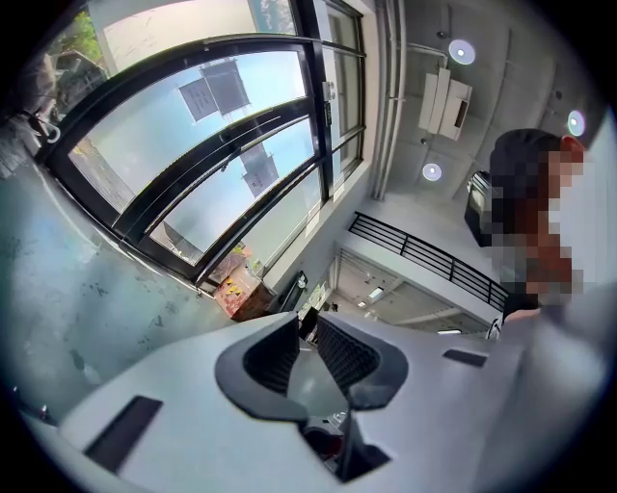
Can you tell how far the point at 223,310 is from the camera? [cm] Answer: 127.9 cm
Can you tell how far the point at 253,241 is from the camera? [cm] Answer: 179.0 cm
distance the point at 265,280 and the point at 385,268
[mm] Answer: 2601 mm
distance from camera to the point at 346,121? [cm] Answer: 221.2 cm
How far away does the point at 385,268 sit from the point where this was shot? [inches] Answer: 121.5 in
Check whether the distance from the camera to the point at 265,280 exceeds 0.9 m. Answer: yes
